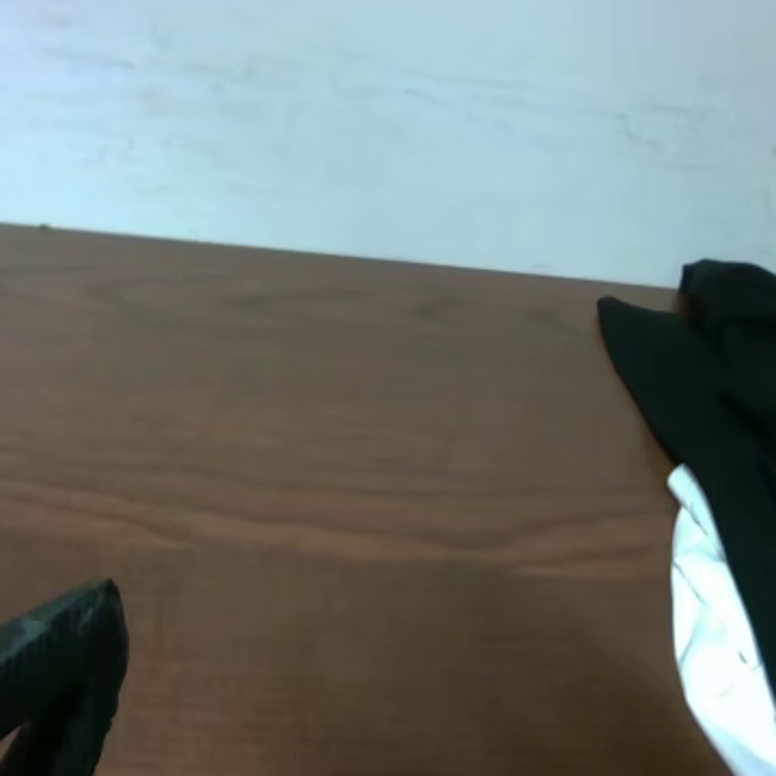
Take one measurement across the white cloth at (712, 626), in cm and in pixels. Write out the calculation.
Physical size ≈ 3.5 cm
Endpoints: (673, 639), (747, 616)
Size in pixels = √((747 − 673)² + (639 − 616)²) = 77 px
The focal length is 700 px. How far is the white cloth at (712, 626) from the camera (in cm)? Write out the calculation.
Distance = focal length × physical size ÷ size in pixels = 700 × 3.5 ÷ 77 = 31.8 cm
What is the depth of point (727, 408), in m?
0.444
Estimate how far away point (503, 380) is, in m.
0.464
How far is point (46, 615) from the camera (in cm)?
8.1
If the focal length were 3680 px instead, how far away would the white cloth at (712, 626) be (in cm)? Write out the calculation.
Distance = focal length × physical size ÷ size in pixels = 3680 × 3.5 ÷ 77 = 167.3 cm
